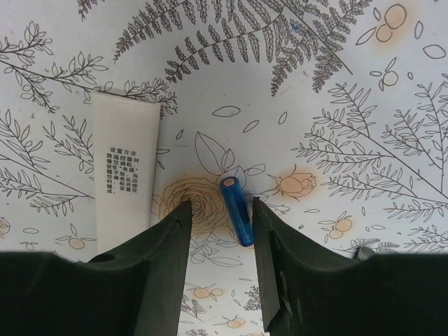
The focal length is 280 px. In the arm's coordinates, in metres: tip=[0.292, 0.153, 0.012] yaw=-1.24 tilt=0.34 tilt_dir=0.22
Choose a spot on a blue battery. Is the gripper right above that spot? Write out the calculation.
Blue battery: pixel (229, 185)
Where the gripper would land: (221, 203)
Error right in the image ≈ 0.004 m
Error up in the image ≈ 0.015 m
Image right, in the arm's axes = (cos(yaw), sin(yaw)) = (cos(-1.24), sin(-1.24)) = (0.325, -0.946)
Image up, in the arm's axes = (-sin(yaw), cos(yaw)) = (0.946, 0.325)
Move = error right · image right + error up · image up = 0.004 · (0.325, -0.946) + 0.015 · (0.946, 0.325) = (0.015, 0.001) m
Goal = tip + move = (0.292, 0.153) + (0.015, 0.001) = (0.307, 0.154) m
Distance to move = √(0.015² + 0.001²) = 0.015 m
Lined up (within 0.02 m)? 0.015 < 0.02, so yes
